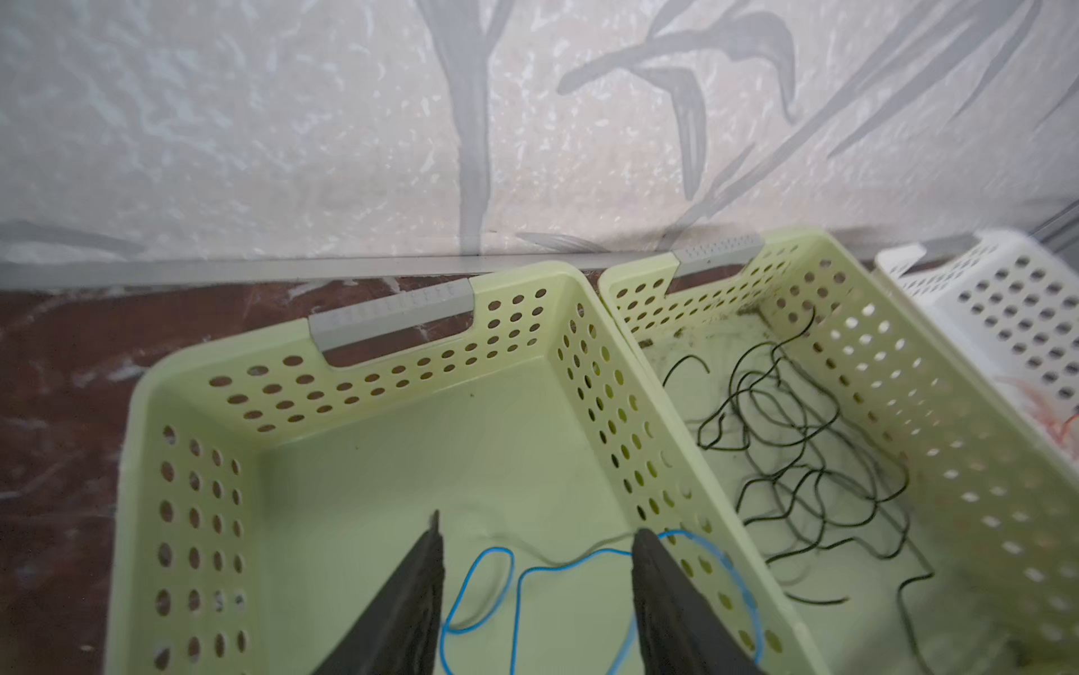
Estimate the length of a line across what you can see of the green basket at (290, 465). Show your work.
True span ≈ 22.8 cm
Opposite edges: (121, 468), (707, 468)
Span in pixels = 707 - 121 = 586 px
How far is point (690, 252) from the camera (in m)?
0.251
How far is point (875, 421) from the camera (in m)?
0.285
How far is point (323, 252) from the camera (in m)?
0.318
